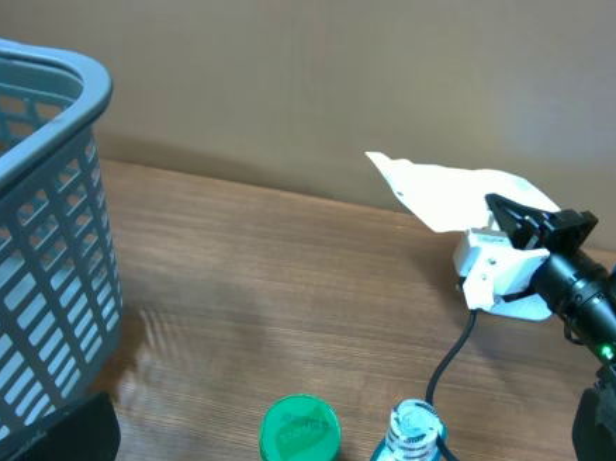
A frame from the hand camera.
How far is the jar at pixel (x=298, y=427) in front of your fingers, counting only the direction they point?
Close to 197 mm.
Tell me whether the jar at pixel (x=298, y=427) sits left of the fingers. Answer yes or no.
yes
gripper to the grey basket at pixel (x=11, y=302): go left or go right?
The answer is left.
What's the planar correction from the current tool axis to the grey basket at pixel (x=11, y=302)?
Shift 221 mm to the left and 88 mm down.
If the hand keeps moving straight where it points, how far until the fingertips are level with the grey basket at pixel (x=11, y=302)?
182 mm ahead.
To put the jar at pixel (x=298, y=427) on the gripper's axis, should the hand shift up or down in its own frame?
To aim directly at the jar at pixel (x=298, y=427), the end effector must shift, in its own frame, down.
